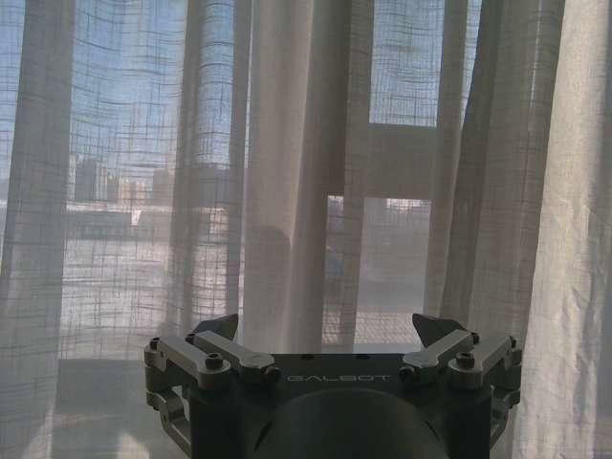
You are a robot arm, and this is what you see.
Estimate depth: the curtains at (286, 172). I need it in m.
0.50
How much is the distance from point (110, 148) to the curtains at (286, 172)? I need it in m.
0.22
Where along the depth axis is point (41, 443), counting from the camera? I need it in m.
0.44
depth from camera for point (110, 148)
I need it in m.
0.47
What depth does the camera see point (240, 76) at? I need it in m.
0.42
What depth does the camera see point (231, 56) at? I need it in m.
0.41
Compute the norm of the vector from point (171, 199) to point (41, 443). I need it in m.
0.33
